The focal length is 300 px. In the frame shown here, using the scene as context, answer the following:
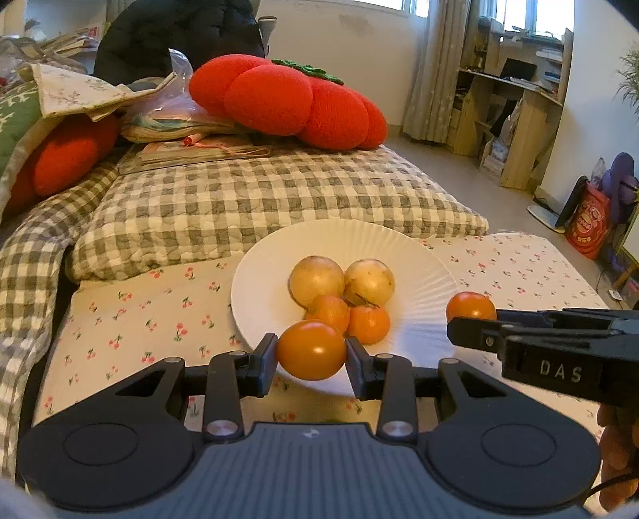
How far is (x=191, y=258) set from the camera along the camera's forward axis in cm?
33.1

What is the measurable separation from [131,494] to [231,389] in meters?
0.046

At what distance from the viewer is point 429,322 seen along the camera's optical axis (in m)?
0.255

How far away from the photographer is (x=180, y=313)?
27.9 centimetres

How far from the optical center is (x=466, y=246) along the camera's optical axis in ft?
1.309

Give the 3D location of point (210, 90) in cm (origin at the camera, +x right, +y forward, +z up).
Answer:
(-15.2, 37.4, 28.1)

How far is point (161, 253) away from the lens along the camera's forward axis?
1.039 ft

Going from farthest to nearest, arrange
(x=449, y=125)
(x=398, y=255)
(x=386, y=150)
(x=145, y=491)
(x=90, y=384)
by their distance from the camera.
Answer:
(x=449, y=125) → (x=386, y=150) → (x=398, y=255) → (x=90, y=384) → (x=145, y=491)

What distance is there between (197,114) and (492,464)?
58.3 centimetres

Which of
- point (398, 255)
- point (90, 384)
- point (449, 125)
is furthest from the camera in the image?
point (449, 125)

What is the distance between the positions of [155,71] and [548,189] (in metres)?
2.230

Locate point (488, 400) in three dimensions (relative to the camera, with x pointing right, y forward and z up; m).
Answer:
(0.047, 0.063, -0.033)

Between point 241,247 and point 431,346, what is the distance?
0.766ft

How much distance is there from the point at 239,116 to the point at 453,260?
364 millimetres

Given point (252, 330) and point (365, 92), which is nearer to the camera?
point (252, 330)

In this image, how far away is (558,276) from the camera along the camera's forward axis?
0.371 m

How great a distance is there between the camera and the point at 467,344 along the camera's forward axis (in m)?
0.155

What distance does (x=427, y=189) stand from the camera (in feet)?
1.349

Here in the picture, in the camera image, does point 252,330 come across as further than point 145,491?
Yes

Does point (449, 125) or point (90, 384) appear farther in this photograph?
point (449, 125)

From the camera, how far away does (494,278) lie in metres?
0.358

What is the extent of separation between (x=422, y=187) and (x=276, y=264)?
0.260 meters

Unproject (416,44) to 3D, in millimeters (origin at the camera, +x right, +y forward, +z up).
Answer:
(849, 1733, 1825)
